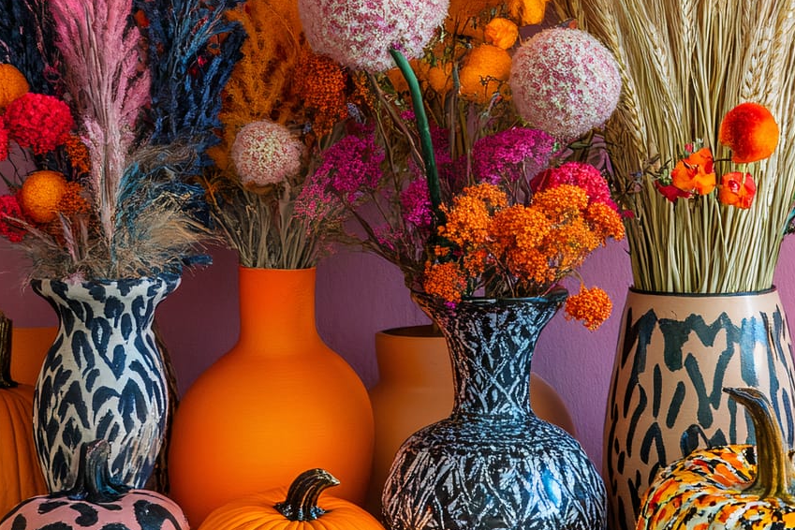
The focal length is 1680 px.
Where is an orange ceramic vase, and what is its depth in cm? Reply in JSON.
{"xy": [270, 404], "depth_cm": 125.5}
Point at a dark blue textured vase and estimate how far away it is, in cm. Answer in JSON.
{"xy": [495, 493], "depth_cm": 114.9}
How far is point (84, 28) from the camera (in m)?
1.204
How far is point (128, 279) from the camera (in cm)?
123.1
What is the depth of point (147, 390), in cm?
124.9
